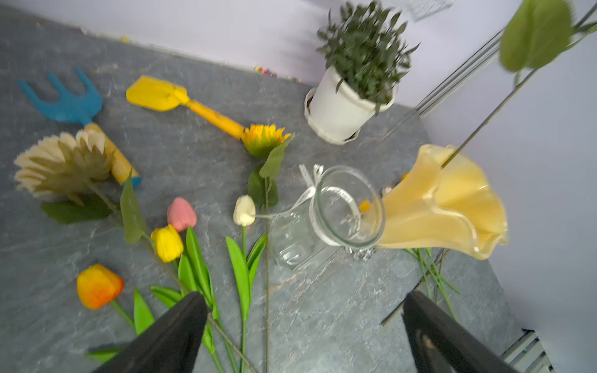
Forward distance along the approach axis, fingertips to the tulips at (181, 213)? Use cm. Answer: 18.3 centimetres
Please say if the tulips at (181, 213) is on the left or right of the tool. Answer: left
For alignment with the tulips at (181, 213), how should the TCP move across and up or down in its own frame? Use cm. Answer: left by 16.8 centimetres; down by 7.9 centimetres
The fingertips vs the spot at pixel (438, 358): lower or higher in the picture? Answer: higher
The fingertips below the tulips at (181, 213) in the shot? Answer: yes
